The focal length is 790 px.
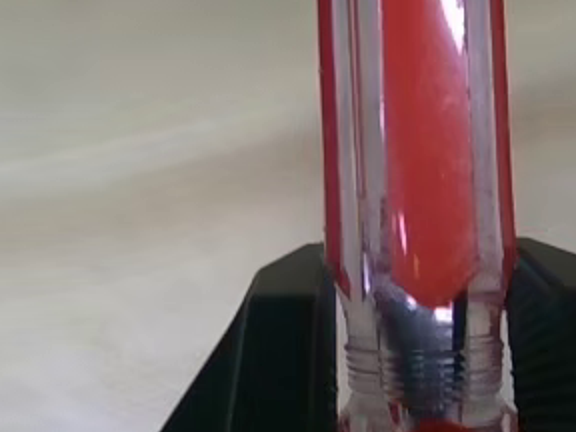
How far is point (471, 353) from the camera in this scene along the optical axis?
8.9 cm

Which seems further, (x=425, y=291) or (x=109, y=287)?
(x=109, y=287)

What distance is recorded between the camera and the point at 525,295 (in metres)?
0.086

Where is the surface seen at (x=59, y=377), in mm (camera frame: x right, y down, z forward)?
(-49, 35, 177)

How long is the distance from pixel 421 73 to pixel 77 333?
0.391 feet

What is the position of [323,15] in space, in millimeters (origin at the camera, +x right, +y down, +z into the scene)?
(4, -24, 95)

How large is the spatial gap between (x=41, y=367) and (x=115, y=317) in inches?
0.76

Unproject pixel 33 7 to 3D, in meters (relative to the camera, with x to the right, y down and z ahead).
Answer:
(-0.067, -0.056, 0.213)

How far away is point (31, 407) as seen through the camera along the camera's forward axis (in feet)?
0.579

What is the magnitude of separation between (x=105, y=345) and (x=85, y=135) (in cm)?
5.2

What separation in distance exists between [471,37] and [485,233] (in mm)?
22

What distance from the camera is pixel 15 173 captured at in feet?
0.645

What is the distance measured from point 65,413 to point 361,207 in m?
0.110

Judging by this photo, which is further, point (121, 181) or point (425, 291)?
point (121, 181)

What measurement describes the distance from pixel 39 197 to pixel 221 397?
0.443ft

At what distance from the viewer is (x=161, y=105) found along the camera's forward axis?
7.67 inches

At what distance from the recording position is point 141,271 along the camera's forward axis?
182 mm

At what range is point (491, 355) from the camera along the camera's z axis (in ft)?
0.293

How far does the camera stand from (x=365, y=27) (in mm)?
89

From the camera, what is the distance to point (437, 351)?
0.088 meters

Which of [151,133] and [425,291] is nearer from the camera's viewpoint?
[425,291]
